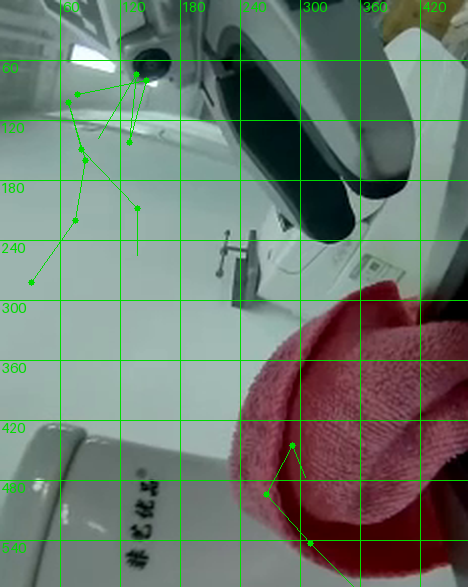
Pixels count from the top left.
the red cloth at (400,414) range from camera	0.06 m
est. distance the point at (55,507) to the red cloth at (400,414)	0.15 m
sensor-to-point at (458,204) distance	0.07 m
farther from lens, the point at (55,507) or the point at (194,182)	the point at (194,182)
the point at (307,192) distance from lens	0.15 m
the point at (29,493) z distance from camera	0.11 m
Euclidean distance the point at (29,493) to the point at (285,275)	0.57 m
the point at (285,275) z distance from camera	0.63 m
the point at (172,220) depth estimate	0.97 m
